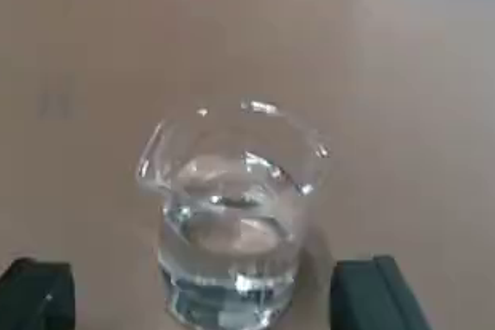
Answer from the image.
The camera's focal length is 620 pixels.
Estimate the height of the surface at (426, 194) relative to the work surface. approx. 0 millimetres
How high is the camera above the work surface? approx. 173 millimetres
